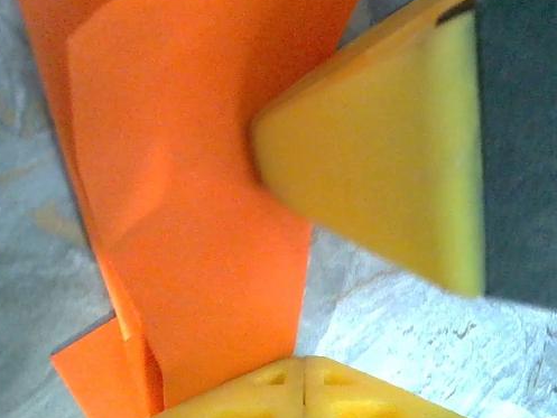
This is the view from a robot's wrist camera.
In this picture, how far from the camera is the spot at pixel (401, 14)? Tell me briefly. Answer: 0.071m.
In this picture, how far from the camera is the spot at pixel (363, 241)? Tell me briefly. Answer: 0.064m.
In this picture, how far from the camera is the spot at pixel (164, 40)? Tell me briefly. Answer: 0.064m.
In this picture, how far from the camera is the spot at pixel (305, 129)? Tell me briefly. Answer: 0.064m.
